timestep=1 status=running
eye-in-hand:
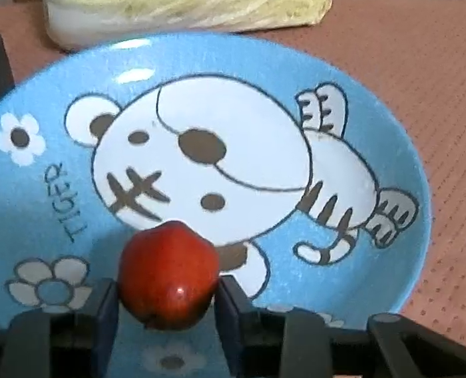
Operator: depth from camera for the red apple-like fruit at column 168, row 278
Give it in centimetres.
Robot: 13
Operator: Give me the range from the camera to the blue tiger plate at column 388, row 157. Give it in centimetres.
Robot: 22
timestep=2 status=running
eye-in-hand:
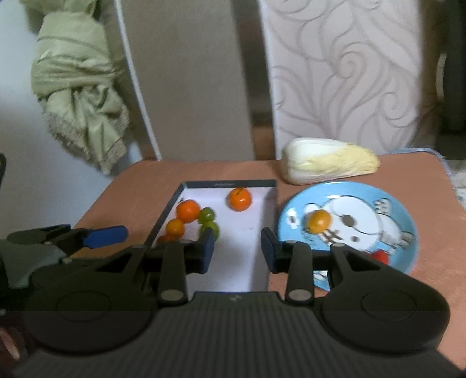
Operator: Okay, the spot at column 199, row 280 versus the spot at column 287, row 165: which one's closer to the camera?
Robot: spot at column 199, row 280
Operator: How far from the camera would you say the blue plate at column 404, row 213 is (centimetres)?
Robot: 25
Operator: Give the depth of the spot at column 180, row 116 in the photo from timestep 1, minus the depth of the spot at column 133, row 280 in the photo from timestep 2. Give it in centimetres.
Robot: 19
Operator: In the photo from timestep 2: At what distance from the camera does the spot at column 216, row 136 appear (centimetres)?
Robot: 52
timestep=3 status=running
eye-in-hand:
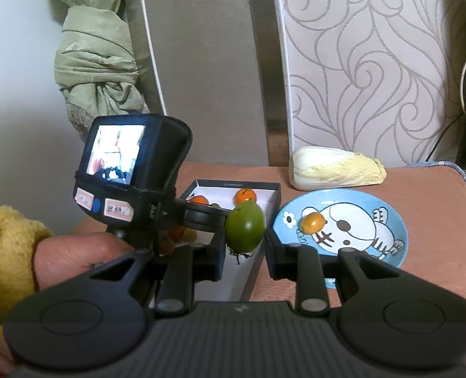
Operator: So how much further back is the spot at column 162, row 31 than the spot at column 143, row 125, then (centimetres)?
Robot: 35
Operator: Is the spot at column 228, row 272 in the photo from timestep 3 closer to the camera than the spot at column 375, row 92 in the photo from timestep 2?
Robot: Yes.
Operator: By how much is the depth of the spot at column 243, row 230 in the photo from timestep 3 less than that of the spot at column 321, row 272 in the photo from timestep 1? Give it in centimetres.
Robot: 6
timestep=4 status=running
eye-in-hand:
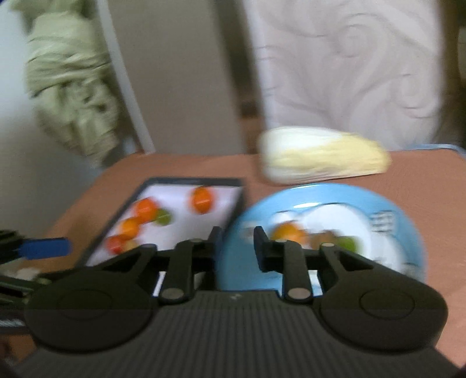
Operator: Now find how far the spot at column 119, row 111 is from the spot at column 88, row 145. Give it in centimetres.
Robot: 12
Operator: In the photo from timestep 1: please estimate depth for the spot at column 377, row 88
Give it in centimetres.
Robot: 30
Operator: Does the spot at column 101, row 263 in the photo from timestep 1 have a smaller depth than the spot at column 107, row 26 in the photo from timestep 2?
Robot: Yes.
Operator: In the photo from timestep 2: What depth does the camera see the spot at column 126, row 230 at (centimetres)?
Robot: 22
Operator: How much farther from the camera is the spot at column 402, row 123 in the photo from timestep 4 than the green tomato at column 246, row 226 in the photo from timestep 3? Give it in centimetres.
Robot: 23
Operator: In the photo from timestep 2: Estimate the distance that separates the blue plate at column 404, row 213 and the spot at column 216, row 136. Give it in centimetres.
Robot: 44
